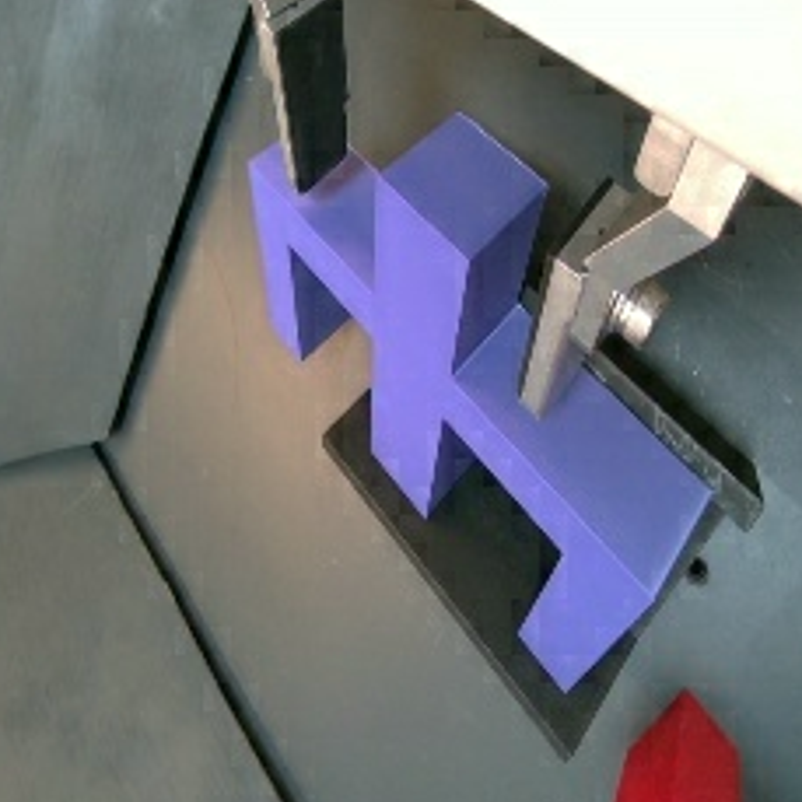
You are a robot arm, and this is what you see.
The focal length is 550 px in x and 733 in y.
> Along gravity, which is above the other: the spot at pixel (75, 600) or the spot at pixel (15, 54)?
spot at pixel (15, 54)
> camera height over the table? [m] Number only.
0.209
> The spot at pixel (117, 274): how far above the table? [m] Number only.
0.025
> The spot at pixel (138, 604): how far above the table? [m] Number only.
0.018
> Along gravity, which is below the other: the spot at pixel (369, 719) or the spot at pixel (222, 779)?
spot at pixel (369, 719)
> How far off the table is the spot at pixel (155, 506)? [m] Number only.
0.000
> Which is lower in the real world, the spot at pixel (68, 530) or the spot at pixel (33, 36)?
spot at pixel (68, 530)
